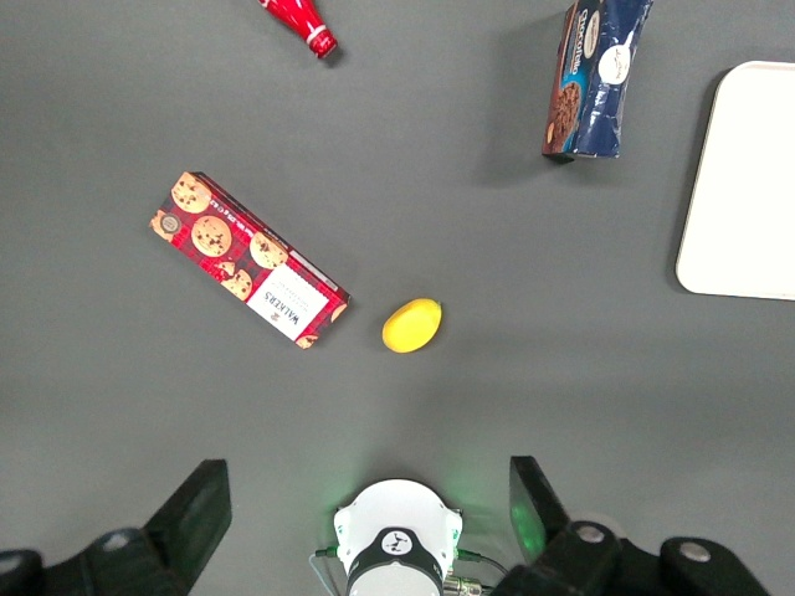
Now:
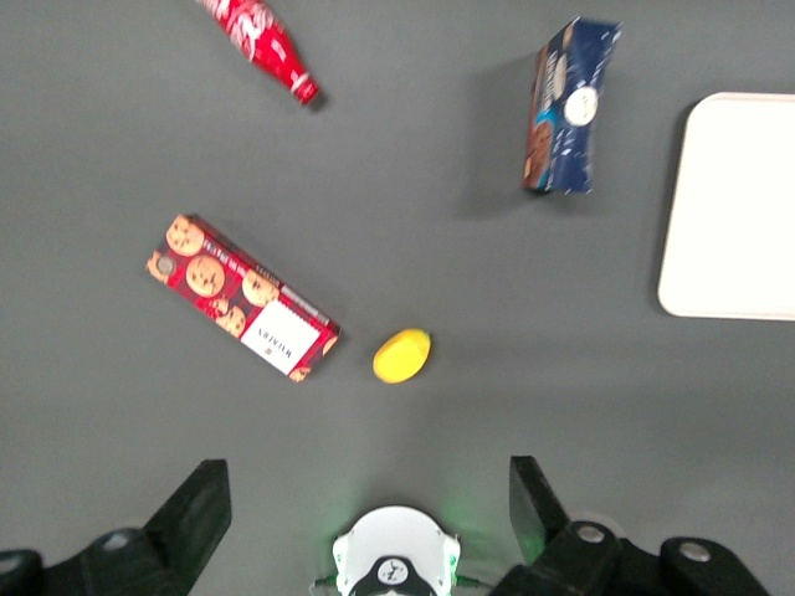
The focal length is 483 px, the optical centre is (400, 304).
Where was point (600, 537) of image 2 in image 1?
on the gripper
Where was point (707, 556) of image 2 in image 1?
on the gripper
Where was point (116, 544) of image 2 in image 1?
on the gripper
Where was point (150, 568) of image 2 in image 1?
on the gripper
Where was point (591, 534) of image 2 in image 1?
on the gripper
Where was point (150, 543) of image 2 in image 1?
on the gripper
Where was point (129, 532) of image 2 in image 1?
on the gripper
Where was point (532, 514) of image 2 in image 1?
on the gripper
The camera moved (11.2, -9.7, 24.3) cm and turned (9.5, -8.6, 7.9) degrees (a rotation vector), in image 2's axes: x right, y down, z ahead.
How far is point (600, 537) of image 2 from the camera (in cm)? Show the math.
In image 1: it moves with the camera, so can't triangulate
Depth by eye ≈ 10.2 cm
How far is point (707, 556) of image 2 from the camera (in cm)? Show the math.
In image 1: it moves with the camera, so can't triangulate
Depth by eye ≈ 9.3 cm
